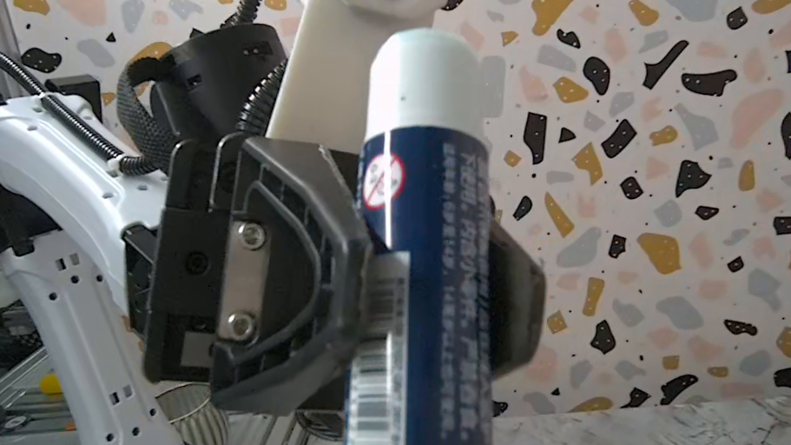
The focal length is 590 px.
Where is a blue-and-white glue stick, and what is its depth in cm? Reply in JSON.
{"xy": [420, 376], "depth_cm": 8.9}
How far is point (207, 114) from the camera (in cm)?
23.3
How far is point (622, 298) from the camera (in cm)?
75.6
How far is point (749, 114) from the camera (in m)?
0.689
